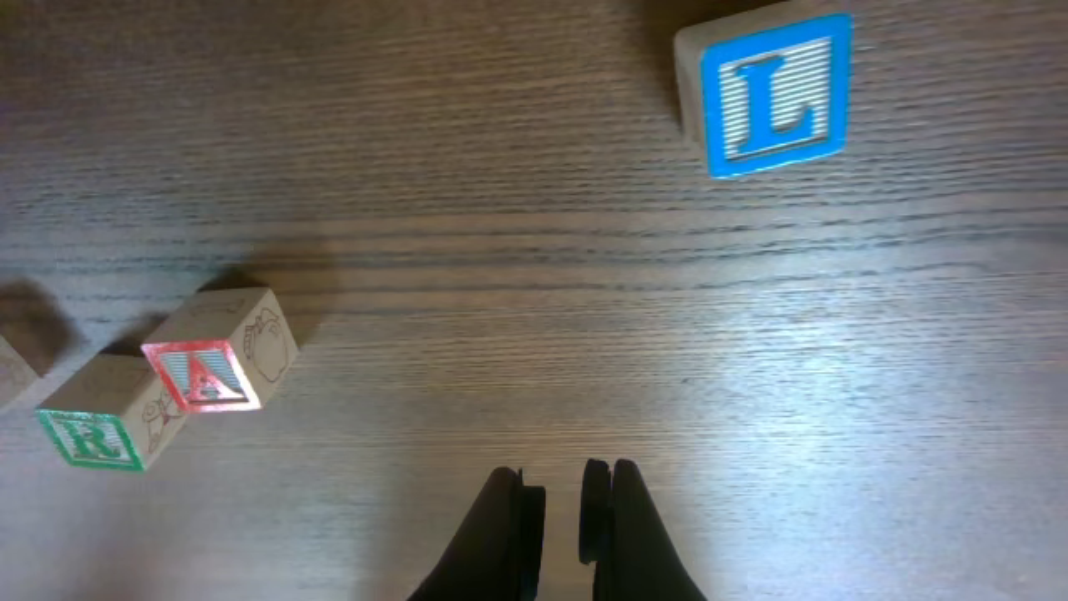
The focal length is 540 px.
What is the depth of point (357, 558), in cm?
28.0
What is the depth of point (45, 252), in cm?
18.8
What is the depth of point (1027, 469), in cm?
22.1
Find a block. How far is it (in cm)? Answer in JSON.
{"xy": [761, 59], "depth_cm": 11.5}
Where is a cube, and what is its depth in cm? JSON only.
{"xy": [112, 418], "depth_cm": 18.6}
